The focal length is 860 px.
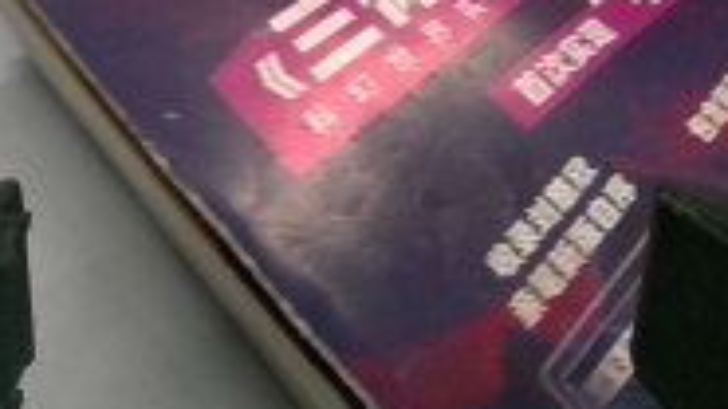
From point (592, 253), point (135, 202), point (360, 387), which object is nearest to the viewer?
point (360, 387)

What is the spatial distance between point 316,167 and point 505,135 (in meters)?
0.03

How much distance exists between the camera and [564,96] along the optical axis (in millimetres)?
147

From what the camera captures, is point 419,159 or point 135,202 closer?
point 419,159

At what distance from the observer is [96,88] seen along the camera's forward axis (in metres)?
0.13

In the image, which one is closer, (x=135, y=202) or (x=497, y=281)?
(x=497, y=281)

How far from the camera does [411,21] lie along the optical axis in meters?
0.15

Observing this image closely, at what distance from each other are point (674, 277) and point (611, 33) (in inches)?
3.14

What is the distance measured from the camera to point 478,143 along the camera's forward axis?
0.14 metres

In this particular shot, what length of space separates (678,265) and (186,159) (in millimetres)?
68

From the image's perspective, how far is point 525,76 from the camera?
14.8 centimetres

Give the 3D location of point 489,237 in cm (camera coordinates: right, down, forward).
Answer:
(1.8, 0.5, 12.7)

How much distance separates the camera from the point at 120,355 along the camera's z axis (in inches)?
5.57

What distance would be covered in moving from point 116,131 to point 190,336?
0.126 feet

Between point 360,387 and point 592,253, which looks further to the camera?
point 592,253

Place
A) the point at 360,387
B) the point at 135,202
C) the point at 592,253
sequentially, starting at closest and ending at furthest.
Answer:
the point at 360,387 → the point at 592,253 → the point at 135,202

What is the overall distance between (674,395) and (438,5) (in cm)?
8.5

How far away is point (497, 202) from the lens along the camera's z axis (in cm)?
13.1

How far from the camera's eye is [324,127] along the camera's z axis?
0.13m

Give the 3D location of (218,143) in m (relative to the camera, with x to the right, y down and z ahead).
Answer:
(-0.022, -0.009, 0.127)

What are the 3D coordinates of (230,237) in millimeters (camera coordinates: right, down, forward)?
(-19, 5, 118)

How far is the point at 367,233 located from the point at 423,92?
3.0 cm

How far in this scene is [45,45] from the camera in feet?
0.47
